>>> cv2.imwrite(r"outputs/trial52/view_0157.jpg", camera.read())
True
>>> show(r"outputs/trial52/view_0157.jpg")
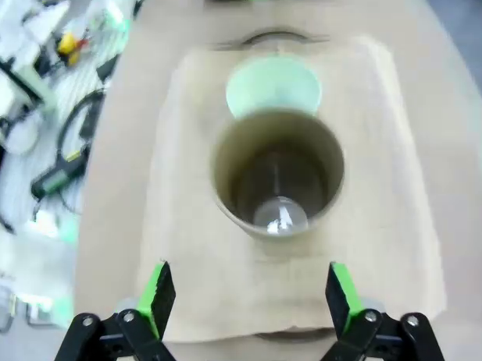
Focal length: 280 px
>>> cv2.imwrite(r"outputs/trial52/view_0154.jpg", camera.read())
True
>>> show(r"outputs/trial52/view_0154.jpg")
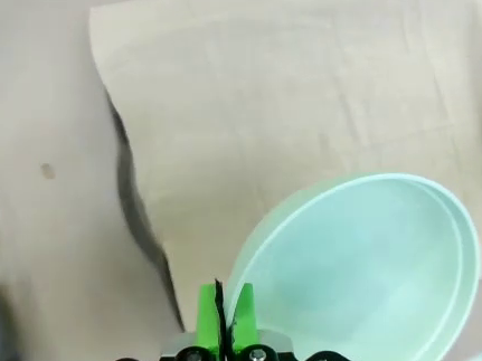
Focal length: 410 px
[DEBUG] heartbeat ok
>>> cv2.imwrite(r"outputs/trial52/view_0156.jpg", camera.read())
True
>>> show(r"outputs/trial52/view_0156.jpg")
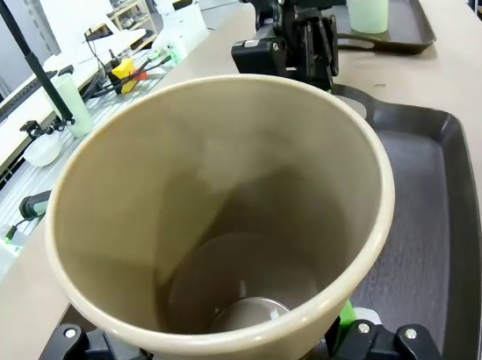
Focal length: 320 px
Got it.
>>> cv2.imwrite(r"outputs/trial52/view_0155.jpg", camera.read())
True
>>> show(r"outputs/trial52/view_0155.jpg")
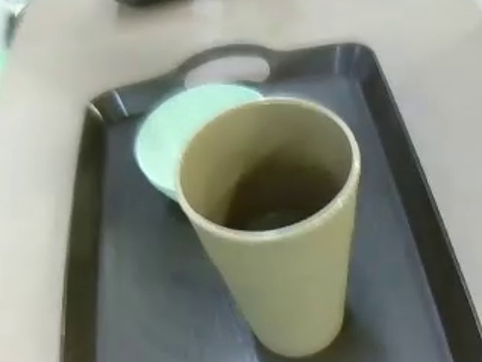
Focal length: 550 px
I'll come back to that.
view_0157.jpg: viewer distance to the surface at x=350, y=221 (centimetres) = 30.4
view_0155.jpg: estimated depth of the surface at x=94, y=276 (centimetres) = 42.9
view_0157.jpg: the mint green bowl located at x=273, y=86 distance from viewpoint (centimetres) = 34.9
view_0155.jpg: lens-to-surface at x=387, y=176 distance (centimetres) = 44.1
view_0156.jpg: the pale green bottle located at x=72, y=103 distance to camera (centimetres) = 69.6
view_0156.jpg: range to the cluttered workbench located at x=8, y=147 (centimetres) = 74.9
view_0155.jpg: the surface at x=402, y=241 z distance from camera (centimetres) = 39.8
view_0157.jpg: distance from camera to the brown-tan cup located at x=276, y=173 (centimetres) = 26.5
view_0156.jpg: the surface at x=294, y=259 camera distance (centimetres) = 15.2
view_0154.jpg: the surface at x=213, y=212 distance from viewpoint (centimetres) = 36.4
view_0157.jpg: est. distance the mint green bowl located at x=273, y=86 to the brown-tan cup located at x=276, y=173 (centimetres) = 14.3
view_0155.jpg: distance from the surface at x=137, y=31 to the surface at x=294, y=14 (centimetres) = 19.3
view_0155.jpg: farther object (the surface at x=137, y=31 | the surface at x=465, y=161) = surface at x=137, y=31
